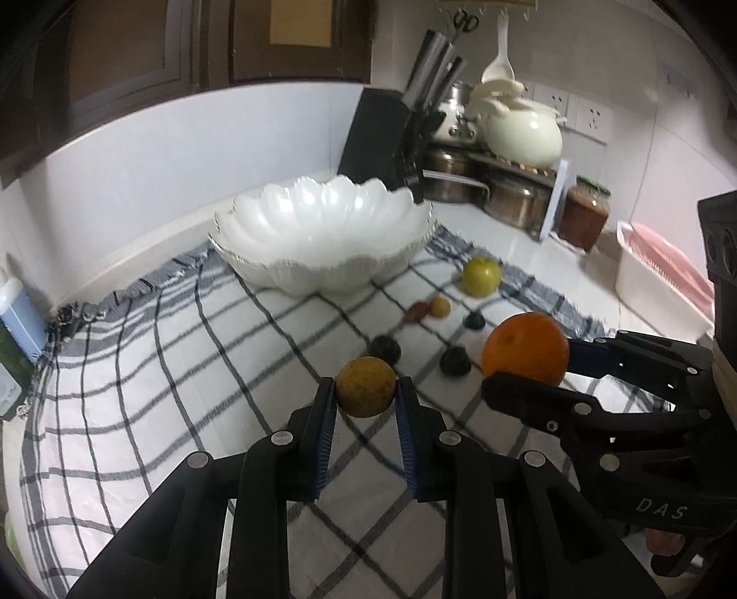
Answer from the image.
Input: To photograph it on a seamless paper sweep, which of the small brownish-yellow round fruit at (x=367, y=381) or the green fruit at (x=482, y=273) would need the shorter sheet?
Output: The small brownish-yellow round fruit.
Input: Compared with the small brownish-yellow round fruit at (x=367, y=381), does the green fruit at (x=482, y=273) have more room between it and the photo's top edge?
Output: No.
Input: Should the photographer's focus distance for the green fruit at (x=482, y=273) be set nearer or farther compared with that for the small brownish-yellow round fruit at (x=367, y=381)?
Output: Farther.
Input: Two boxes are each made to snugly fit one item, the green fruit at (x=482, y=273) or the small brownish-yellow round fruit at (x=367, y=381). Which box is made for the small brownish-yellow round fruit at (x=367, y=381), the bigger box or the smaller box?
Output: The smaller box.
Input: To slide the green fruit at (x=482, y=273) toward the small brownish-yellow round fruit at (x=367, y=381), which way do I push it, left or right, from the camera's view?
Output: Left.
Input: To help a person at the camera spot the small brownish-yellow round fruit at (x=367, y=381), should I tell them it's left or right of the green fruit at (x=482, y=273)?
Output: Left.
